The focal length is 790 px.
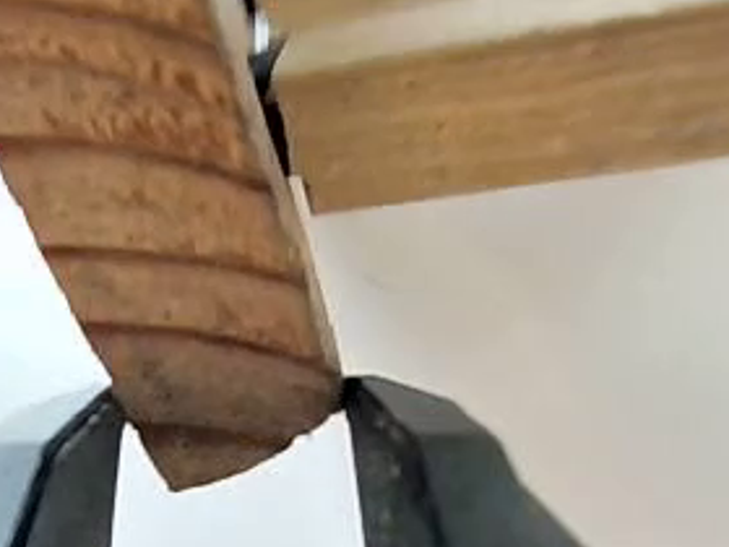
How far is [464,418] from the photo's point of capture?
0.08m

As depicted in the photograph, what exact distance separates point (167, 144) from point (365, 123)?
2.6 centimetres

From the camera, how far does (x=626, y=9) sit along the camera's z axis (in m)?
0.09

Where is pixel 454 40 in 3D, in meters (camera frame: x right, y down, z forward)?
(0.010, -0.026, 0.094)

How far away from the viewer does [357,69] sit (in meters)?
0.09

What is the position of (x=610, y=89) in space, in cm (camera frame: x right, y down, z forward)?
(2.7, -2.0, 9.4)

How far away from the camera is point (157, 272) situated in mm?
86

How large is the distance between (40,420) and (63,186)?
0.03 m

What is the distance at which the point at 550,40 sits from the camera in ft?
0.30

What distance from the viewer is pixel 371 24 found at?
0.10 m

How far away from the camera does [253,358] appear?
0.301 feet

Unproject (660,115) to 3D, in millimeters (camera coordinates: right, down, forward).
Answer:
(32, -17, 95)

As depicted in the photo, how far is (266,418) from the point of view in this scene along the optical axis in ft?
0.31

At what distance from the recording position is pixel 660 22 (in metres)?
0.09

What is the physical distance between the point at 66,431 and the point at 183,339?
1.8 cm
